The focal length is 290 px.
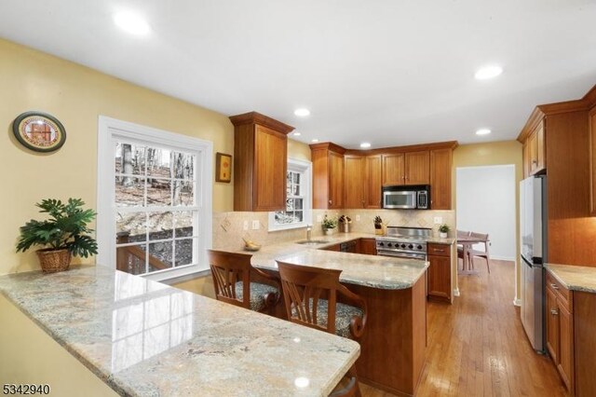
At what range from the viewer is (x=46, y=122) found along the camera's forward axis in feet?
6.24

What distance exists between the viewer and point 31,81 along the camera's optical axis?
1847mm

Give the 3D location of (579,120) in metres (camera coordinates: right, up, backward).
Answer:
(2.61, 0.72, -2.67)

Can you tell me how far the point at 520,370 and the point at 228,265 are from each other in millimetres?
2624

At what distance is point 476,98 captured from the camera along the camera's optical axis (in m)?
2.60

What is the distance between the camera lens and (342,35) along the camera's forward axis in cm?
167

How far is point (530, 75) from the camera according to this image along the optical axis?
7.07 ft

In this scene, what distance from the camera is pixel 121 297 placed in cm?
142

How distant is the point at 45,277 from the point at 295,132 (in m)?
2.97

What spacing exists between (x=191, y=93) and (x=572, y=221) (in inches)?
143

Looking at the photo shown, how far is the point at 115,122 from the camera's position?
224 cm

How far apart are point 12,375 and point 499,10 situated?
337 cm

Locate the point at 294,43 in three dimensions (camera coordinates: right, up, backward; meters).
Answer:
(-0.02, 0.94, -1.75)

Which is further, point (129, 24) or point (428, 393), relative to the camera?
point (428, 393)

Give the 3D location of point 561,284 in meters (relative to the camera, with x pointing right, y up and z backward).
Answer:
(2.01, -0.66, -2.20)

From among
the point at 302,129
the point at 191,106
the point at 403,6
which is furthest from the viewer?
the point at 302,129

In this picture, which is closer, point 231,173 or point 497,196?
point 231,173

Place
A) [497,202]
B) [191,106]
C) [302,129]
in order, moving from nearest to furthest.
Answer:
1. [191,106]
2. [302,129]
3. [497,202]

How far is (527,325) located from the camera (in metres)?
3.03

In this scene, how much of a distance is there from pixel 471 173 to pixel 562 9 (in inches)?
274

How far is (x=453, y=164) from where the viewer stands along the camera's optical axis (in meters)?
4.63

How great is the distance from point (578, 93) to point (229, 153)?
129 inches

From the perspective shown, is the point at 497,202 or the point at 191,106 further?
the point at 497,202
